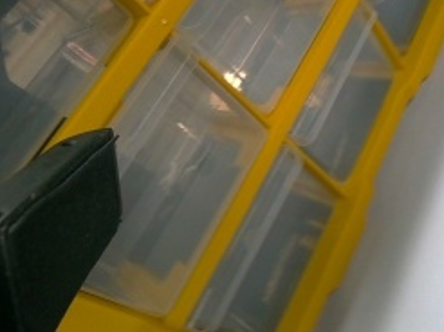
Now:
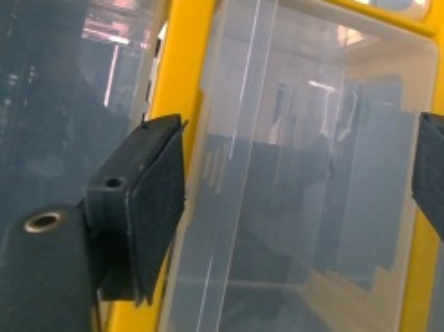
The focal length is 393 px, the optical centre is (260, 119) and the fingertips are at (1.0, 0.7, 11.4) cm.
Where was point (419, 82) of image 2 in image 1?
[249, 152]
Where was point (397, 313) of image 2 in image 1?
[178, 294]
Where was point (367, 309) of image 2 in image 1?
[159, 290]
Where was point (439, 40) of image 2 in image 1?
[270, 132]
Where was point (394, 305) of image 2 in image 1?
[177, 289]
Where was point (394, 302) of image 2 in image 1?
[178, 287]
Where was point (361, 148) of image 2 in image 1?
[197, 184]
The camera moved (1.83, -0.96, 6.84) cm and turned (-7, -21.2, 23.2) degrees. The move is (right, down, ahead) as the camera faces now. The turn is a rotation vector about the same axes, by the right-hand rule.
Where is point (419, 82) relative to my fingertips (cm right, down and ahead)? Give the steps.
Match in image 1: (249, 152)
Lens distortion: small
Without the rotation = (249, 152) rotated by (7, 21.2, -23.2) degrees = (401, 76)
Disparity in x = 401 - 419 = -18 px
Pixels from centre = 401 - 260 = 141 px
Depth = (focal length · move right - pixels from centre · move ahead) / disparity = (393 · 1.83 - 141 · 6.84) / (-18) = (719.19 - 964.44) / (-18) = -245.25 / (-18) = 13.6 cm
Right of the camera = (x - centre x) · depth / focal length = (419 - 260) · 13.6 / 393 = 5.5 cm
Down from the camera = (y - centre y) · depth / focal length = (82 - 119) · 13.6 / 393 = -1.3 cm
Offset = (right, down, depth) - fingertips = (5.5, -1.3, 13.6) - (1.0, 0.7, 11.4) = (4.5, -2.0, 2.2) cm
Would closing now pinch that exact spot? no
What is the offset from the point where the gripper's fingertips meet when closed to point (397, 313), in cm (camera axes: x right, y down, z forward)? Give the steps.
Match in image 1: (178, 294)
Lens distortion: small
Without the rotation = (178, 294) rotated by (7, 21.2, -23.2) degrees = (387, 232)
Disparity in y = 232 - 313 = -81 px
Pixels from centre = 232 - 119 = 113 px
Depth = (focal length · move down - pixels from centre · move ahead) / disparity = (393 · (-0.96) - 113 · 6.84) / (-81) = (-377.28 - 772.92) / (-81) = -1150.2 / (-81) = 14.2 cm
Right of the camera = (x - centre x) · depth / focal length = (397 - 260) · 14.2 / 393 = 5.0 cm
Down from the camera = (y - centre y) · depth / focal length = (313 - 119) · 14.2 / 393 = 7.0 cm
Offset = (right, down, depth) - fingertips = (5.0, 7.0, 14.2) - (1.0, 0.7, 11.4) = (4.0, 6.3, 2.8) cm
Would closing now pinch that exact spot? no
